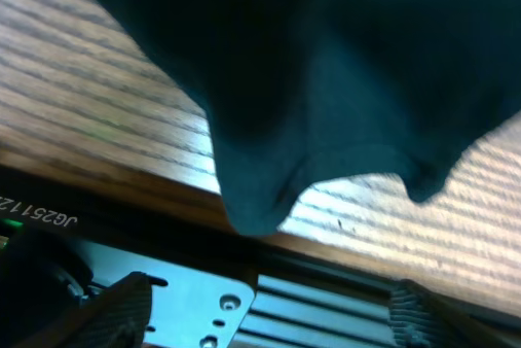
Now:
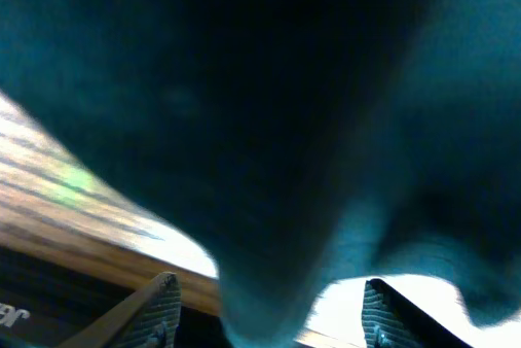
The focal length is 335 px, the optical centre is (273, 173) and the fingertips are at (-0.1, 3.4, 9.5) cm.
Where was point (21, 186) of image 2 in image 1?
[63, 123]
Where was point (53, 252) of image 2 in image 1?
[89, 181]
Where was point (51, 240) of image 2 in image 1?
[87, 170]
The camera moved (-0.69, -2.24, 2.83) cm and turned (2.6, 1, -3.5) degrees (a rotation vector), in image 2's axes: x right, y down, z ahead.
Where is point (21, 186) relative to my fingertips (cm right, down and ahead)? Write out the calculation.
In image 1: (63, 123)
Lens distortion: small
Without the rotation = (63, 123) rotated by (-2.6, -1, 3.5) degrees = (59, 125)
Disparity in y = 125 - 186 = -61 px
Pixels from centre = 125 - 173 = -48 px
Depth = (focal length · move down - pixels from centre · move ahead) / disparity = (335 · (-2.24) - (-48) · 2.83) / (-61) = (-750.4 - (-135.84)) / (-61) = -614.56 / (-61) = 10.1 cm
Right of the camera = (x - centre x) · depth / focal length = (21 - 273) · 10.1 / 335 = -7.6 cm
Down from the camera = (y - centre y) · depth / focal length = (186 - 173) · 10.1 / 335 = 0.4 cm
Offset = (right, down, depth) - fingertips = (-7.6, 0.4, 10.1) - (-0.1, 3.4, 9.5) = (-7.5, -3.0, 0.6) cm
Between the fingers? no
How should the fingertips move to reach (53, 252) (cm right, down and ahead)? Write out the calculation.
In image 1: (89, 181)
Lens distortion: small
Without the rotation = (89, 181) rotated by (-2.6, -1, 3.5) degrees = (80, 185)
Disparity in y = 185 - 252 = -67 px
Pixels from centre = 185 - 173 = 12 px
Depth = (focal length · move down - pixels from centre · move ahead) / disparity = (335 · (-2.24) - 12 · 2.83) / (-67) = (-750.4 - 33.96) / (-67) = -784.36 / (-67) = 11.7 cm
Right of the camera = (x - centre x) · depth / focal length = (53 - 273) · 11.7 / 335 = -7.7 cm
Down from the camera = (y - centre y) · depth / focal length = (252 - 173) · 11.7 / 335 = 2.8 cm
Offset = (right, down, depth) - fingertips = (-7.7, 2.8, 11.7) - (-0.1, 3.4, 9.5) = (-7.6, -0.6, 2.2) cm
Between the fingers? no
